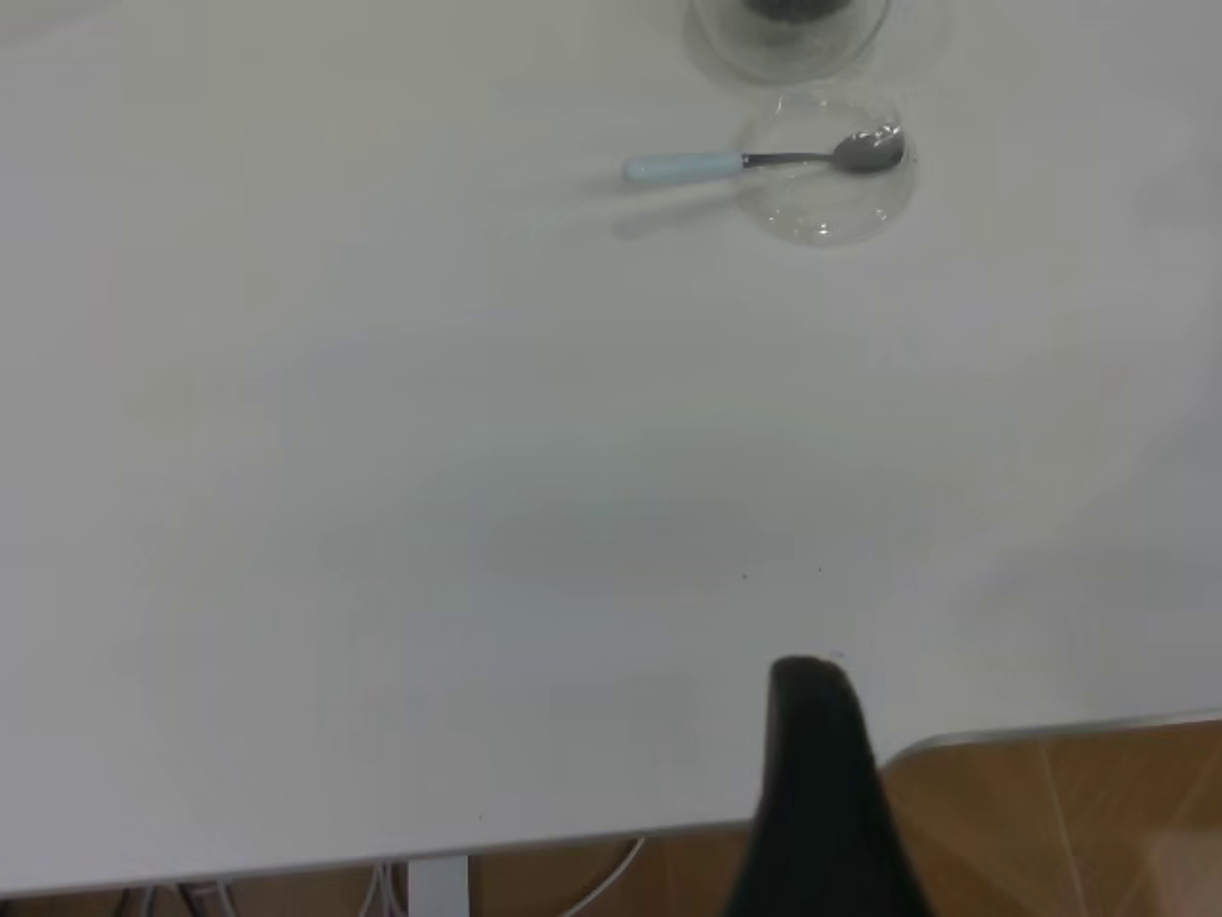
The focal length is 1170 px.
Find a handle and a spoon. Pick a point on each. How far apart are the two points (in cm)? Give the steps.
Handle: pixel (684, 167), depth ≈ 58.0 cm
Spoon: pixel (871, 151), depth ≈ 57.6 cm
Offset across the image ≈ 9.2 cm
Depth offset = 58.0 - 57.6 = 0.4 cm
Distance = √(offset across the image² + depth offset²) = √(9.2² + 0.4²) = 9.2 cm
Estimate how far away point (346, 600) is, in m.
0.491
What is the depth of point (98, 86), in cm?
61.3
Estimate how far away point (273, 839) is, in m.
0.452
